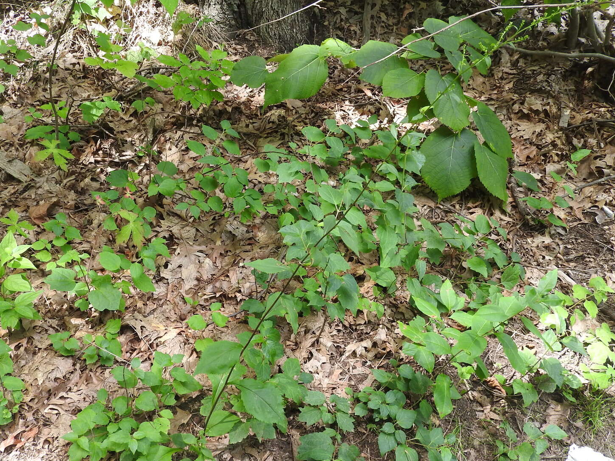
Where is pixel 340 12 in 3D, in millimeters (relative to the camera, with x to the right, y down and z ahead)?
(293, -2039, 4031)

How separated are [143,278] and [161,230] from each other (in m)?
0.67

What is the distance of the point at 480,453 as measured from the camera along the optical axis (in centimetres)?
210

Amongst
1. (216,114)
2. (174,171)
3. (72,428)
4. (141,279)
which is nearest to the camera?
(72,428)

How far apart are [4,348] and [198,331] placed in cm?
96

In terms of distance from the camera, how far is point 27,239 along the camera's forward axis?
8.46 ft

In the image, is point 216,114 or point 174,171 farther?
point 216,114

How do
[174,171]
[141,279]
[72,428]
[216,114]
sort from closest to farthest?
[72,428]
[141,279]
[174,171]
[216,114]

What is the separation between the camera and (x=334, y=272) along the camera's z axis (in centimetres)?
221

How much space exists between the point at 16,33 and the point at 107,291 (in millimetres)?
2916

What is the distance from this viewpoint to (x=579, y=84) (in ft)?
12.0

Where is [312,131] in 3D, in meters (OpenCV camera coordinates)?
(0.02, -0.61, 2.65)

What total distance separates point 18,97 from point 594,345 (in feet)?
13.9

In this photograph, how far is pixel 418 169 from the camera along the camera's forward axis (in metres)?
2.34

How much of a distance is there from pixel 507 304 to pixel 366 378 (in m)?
0.82

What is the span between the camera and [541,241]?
300cm

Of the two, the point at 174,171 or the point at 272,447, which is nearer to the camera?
the point at 272,447

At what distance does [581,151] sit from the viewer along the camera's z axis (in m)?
3.24

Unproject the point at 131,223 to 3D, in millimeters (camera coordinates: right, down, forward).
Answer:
(-1052, -38, 2456)

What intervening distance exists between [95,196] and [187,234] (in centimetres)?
74

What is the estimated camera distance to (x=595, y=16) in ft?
12.4

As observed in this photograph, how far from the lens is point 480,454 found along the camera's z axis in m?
2.09

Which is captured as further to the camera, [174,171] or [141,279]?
[174,171]
